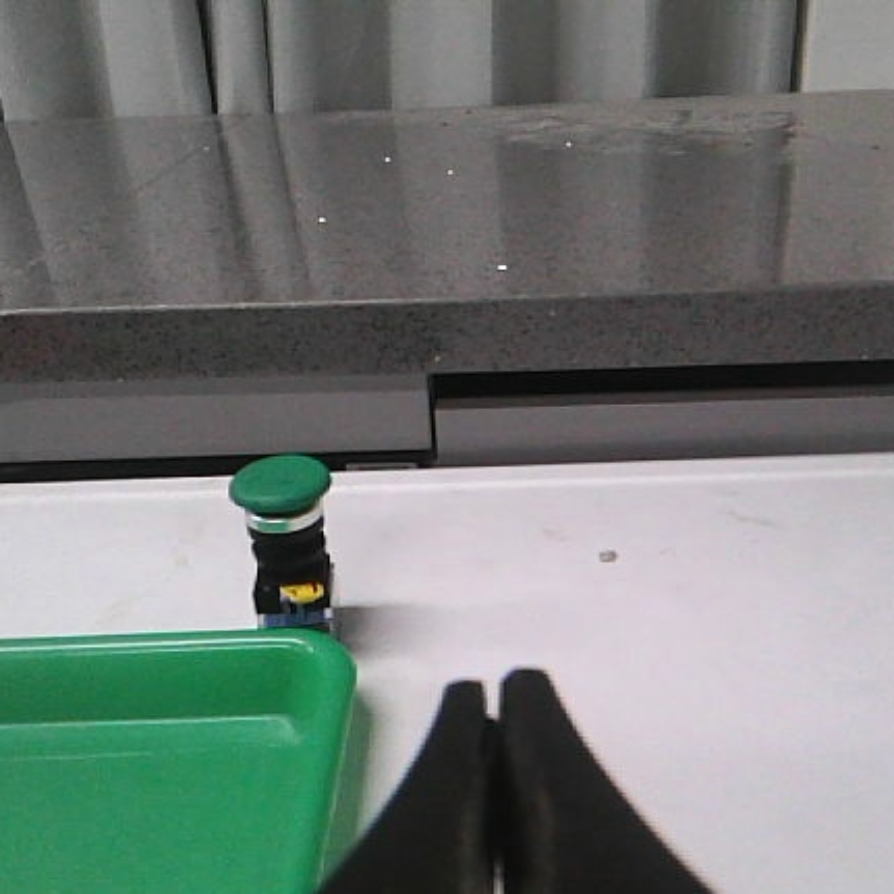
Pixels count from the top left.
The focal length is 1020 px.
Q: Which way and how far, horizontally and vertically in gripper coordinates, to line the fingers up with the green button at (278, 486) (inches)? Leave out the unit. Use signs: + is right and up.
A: (-3.3, -2.7)
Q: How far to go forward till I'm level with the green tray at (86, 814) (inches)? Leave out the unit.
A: 7.3
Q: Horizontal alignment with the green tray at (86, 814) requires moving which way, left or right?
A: left
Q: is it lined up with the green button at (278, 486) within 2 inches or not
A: Nope
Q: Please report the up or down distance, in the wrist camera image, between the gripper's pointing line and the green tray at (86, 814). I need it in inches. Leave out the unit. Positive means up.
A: -6.3
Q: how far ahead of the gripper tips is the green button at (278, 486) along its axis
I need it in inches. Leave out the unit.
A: 10.3
